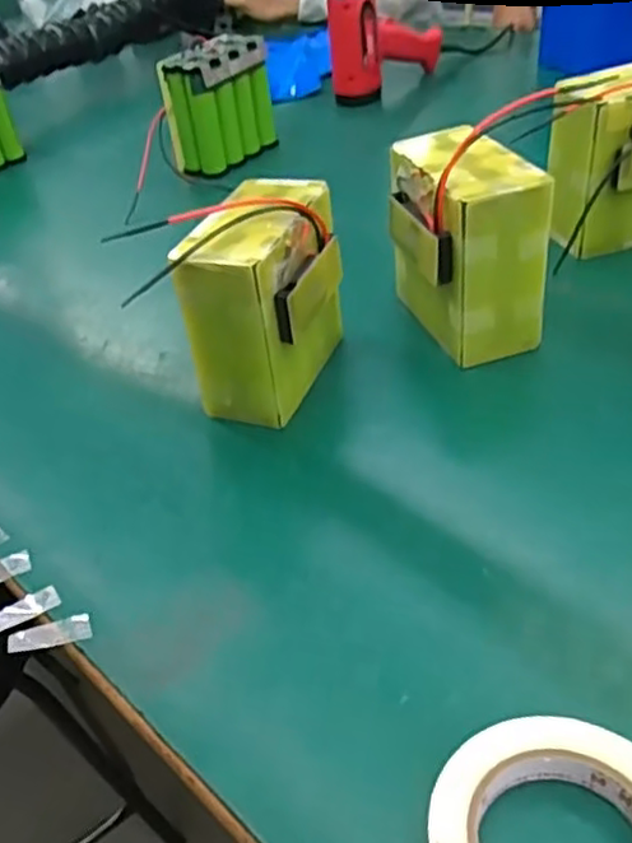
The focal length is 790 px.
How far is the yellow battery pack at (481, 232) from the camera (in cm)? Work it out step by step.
Edge pixels: (469, 125), (469, 368)
True size ≈ 20.1 cm
Size in the image = 368 - 125 = 243 px
Distance from the camera = focal length * true size / size in the image = 790 * 20.1 / 243 = 65.3 cm
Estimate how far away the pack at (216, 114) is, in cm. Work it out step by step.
Edge pixels: (206, 39), (231, 168)
True size ≈ 17.5 cm
Size in the image = sqrt((231 - 206)^2 + (168 - 39)^2) = 131 px
Distance from the camera = focal length * true size / size in the image = 790 * 17.5 / 131 = 105.5 cm
